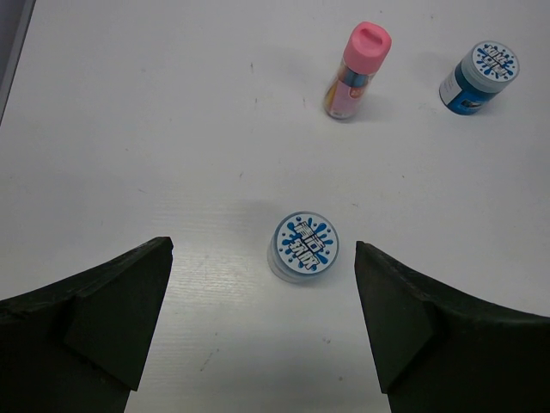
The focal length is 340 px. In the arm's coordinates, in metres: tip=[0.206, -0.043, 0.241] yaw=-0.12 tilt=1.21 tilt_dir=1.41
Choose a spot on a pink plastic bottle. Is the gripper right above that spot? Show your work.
Pink plastic bottle: pixel (369, 43)
Spot straight below the gripper: (245, 292)
Gap right in the picture ≈ 0.109 m
Gap up in the picture ≈ 0.229 m
Picture right, in the arm's axes = (cos(yaw), sin(yaw)) = (cos(-0.12), sin(-0.12)) = (0.993, -0.120)
Picture up, in the arm's axes = (-sin(yaw), cos(yaw)) = (0.120, 0.993)
Move = gap right × picture right + gap up × picture up = 0.109 × (0.993, -0.120) + 0.229 × (0.120, 0.993) = (0.136, 0.214) m
Target = tip + move = (0.206, -0.043) + (0.136, 0.214) = (0.342, 0.171) m
Distance to move = √(0.136² + 0.214²) = 0.254 m
Lined up (within 0.02 m)? 0.254 ≥ 0.02, so no
